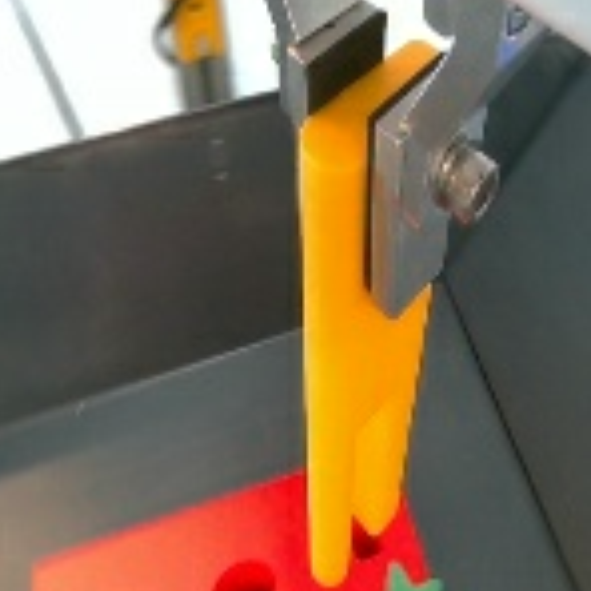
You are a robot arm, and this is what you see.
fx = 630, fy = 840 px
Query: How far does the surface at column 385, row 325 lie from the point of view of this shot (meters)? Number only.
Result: 0.165
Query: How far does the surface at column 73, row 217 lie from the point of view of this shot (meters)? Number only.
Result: 0.430
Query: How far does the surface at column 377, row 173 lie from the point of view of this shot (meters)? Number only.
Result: 0.126
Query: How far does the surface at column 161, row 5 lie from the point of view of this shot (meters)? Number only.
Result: 0.455
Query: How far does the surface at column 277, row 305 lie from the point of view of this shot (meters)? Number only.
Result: 0.508
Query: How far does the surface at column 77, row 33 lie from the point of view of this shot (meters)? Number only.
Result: 0.445
